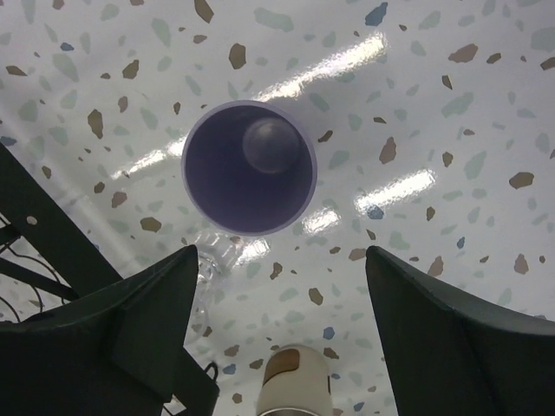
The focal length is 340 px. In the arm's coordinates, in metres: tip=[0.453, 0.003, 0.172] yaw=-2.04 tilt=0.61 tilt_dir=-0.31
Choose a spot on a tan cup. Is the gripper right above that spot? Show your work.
Tan cup: pixel (299, 390)
Where the gripper would land: (292, 220)
Offset right in the picture ≈ 0.003 m
Offset up in the picture ≈ -0.171 m
Picture right, in the arm's axes = (cos(yaw), sin(yaw)) = (cos(-2.04), sin(-2.04)) = (-0.452, -0.892)
Picture up, in the arm's axes = (-sin(yaw), cos(yaw)) = (0.892, -0.452)
Move = offset right × picture right + offset up × picture up = 0.003 × (-0.452, -0.892) + (-0.171) × (0.892, -0.452) = (-0.154, 0.075) m
New position = tip + move = (0.453, 0.003) + (-0.154, 0.075) = (0.299, 0.078) m
Distance to move = √((-0.154)² + 0.075²) = 0.171 m
Lined up (within 0.02 m)? 0.171 ≥ 0.02, so no
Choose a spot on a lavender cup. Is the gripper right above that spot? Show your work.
Lavender cup: pixel (249, 167)
Where the gripper would land: (292, 220)
Offset right in the picture ≈ -0.046 m
Offset up in the picture ≈ 0.016 m
Picture right, in the arm's axes = (cos(yaw), sin(yaw)) = (cos(-2.04), sin(-2.04)) = (-0.452, -0.892)
Picture up, in the arm's axes = (-sin(yaw), cos(yaw)) = (0.892, -0.452)
Move = offset right × picture right + offset up × picture up = -0.046 × (-0.452, -0.892) + 0.016 × (0.892, -0.452) = (0.035, 0.034) m
New position = tip + move = (0.453, 0.003) + (0.035, 0.034) = (0.488, 0.037) m
Distance to move = √(0.035² + 0.034²) = 0.049 m
Lined up (within 0.02 m)? 0.049 ≥ 0.02, so no
